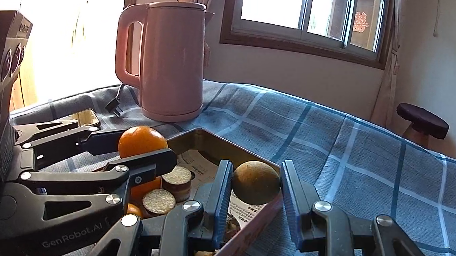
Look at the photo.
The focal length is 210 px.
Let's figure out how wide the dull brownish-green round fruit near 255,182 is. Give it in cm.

2.7 cm

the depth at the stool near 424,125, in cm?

140.1 cm

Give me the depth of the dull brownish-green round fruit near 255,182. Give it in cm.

10.8 cm

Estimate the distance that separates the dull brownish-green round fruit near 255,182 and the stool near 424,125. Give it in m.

1.998 m

